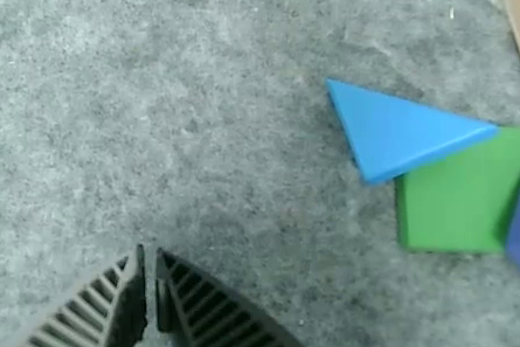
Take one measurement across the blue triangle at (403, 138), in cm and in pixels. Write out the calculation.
Real size ≈ 2.0 cm
Edge pixels: (393, 176), (413, 102)
Apparent size = √((413 − 393)² + (176 − 102)²) = 77 px
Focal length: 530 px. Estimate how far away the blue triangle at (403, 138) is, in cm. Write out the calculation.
Depth = focal length × real size / apparent size = 530 × 2.0 / 77 = 13.8 cm
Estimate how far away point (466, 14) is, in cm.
15.8
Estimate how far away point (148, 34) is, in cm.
15.6
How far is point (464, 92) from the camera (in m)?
0.15
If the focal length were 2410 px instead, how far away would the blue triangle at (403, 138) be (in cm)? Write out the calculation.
Depth = focal length × real size / apparent size = 2410 × 2.0 / 77 = 62.6 cm
